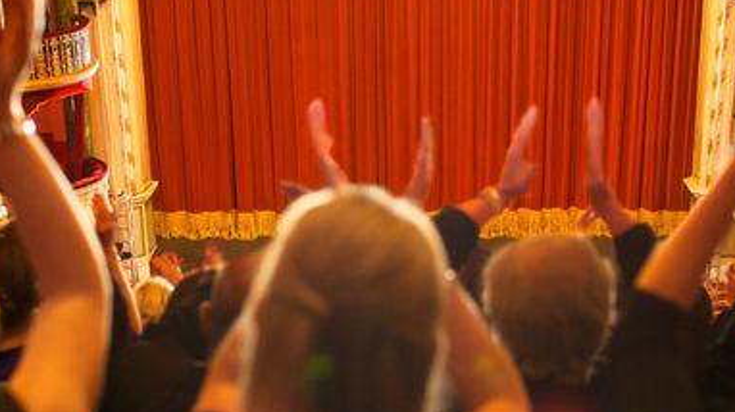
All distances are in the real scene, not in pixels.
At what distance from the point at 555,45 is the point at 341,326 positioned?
1227 centimetres

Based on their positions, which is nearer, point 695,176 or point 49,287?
point 49,287

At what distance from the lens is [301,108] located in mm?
13132

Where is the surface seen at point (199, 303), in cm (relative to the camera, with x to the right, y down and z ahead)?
(-34, 20, 211)

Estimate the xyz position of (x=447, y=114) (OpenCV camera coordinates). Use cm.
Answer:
(103, -118, 1335)

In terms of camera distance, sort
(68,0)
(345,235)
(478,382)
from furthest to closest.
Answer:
(68,0) → (478,382) → (345,235)

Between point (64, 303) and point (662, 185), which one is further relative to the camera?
point (662, 185)

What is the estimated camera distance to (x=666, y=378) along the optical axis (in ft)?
4.58

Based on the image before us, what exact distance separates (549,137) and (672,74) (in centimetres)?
170

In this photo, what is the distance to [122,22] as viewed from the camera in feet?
38.9

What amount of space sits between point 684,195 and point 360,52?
4511mm

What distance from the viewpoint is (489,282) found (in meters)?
1.58

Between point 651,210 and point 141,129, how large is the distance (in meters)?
6.46

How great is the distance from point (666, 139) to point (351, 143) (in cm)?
403

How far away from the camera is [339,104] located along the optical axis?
43.3 feet

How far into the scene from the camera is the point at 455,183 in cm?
1358

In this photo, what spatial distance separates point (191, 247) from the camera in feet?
42.4

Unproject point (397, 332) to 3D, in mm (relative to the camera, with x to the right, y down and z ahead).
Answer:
(30, 127, 1040)

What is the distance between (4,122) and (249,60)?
11.8 m

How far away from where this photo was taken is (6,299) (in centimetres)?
204

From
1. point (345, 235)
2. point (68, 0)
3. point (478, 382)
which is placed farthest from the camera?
point (68, 0)

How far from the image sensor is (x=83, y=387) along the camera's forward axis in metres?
1.09

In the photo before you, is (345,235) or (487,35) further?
(487,35)
